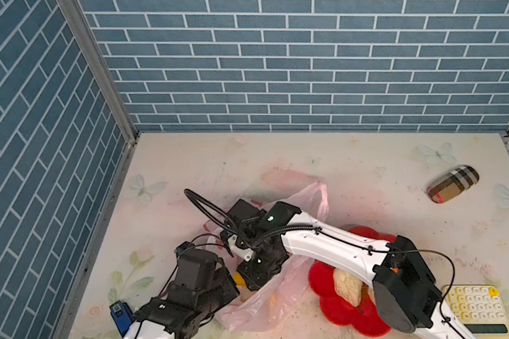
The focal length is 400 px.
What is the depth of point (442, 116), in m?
1.23
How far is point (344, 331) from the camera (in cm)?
85.7
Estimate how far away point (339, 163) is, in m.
1.17
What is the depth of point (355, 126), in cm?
126.3
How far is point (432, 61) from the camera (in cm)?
107.2
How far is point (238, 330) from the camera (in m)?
0.83
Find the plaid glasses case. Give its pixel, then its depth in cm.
(462, 177), 109.2 cm
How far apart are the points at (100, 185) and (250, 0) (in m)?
0.64
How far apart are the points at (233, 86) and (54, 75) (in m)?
0.43
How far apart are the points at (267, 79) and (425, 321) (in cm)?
75.7
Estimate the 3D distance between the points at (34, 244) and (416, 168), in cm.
94.5
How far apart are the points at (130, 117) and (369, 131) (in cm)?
73.3
